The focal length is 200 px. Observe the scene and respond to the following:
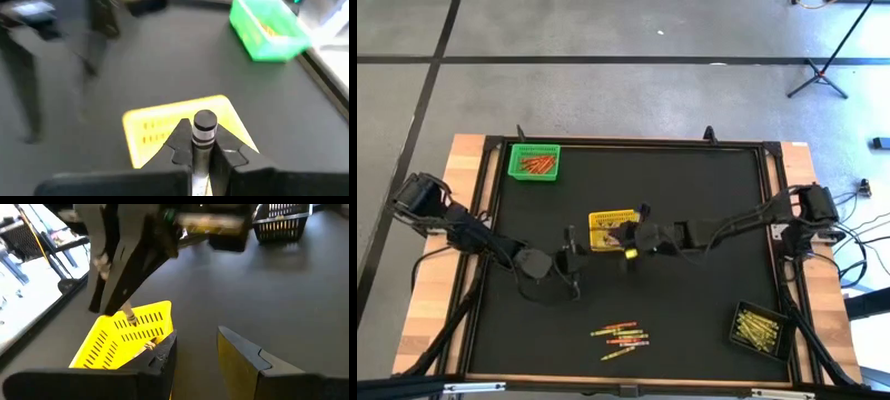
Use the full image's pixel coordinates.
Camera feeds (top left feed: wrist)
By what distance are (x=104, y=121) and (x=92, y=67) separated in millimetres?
125

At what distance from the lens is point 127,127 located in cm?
17.6

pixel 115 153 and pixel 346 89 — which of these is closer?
pixel 115 153

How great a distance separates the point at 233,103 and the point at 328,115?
0.179 meters

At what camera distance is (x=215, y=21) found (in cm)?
43.2

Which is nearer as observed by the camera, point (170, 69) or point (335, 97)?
point (170, 69)

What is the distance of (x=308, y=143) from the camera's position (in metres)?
0.289

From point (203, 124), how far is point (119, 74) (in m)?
0.225

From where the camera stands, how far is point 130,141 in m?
0.169

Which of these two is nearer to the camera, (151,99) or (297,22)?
(151,99)

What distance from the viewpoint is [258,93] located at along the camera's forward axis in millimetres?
327

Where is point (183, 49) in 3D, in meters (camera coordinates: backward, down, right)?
(-0.351, -0.085, 0.015)

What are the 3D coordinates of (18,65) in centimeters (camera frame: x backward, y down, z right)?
(-12.4, -2.0, -9.5)

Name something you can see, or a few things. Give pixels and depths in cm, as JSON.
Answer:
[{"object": "yellow basket", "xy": [168, 126], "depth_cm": 21.5}, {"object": "upright grey crayon", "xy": [204, 123], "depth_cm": 8.3}]

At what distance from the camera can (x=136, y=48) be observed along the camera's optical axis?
12.81 inches

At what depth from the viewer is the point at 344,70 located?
2047 mm

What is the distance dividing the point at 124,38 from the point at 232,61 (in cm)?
19.2

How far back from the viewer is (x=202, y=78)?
1.042 ft
